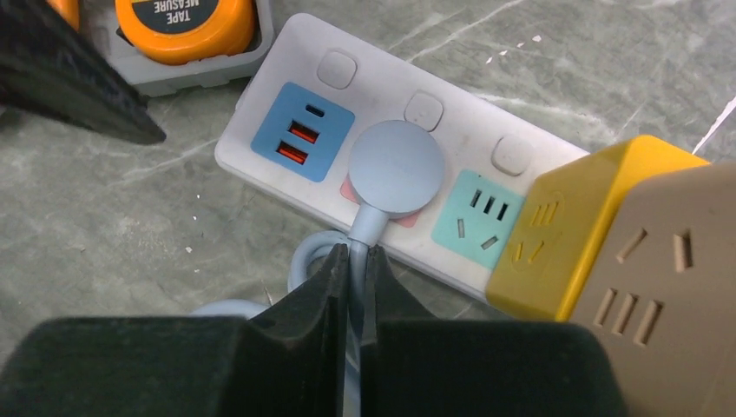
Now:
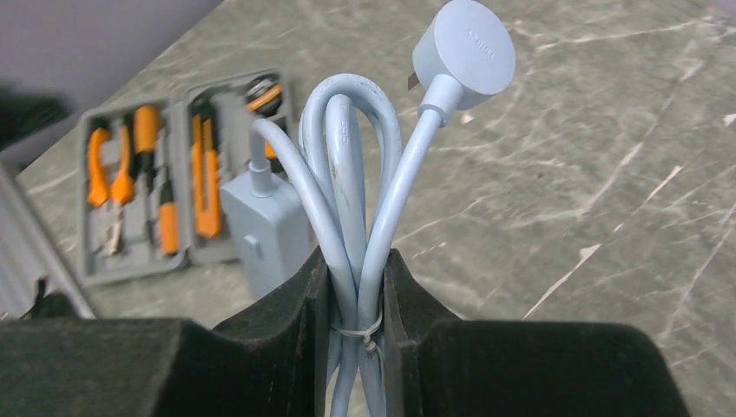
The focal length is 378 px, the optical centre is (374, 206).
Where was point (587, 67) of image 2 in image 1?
out of view
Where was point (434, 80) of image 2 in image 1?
moved
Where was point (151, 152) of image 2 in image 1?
out of view
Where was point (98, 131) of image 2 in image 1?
out of view
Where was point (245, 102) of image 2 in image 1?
out of view
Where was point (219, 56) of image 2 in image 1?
out of view
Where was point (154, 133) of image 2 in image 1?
out of view
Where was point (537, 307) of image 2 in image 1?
[709, 137]
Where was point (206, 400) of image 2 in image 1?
on the gripper
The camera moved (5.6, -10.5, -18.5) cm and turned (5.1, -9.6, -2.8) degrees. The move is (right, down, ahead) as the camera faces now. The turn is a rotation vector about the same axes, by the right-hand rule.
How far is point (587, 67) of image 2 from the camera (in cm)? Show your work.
In image 1: out of view, so can't triangulate
Estimated depth ~ 39.5 cm
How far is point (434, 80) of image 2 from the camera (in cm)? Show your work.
In image 1: it moved, so can't triangulate
Estimated depth ~ 13.1 cm
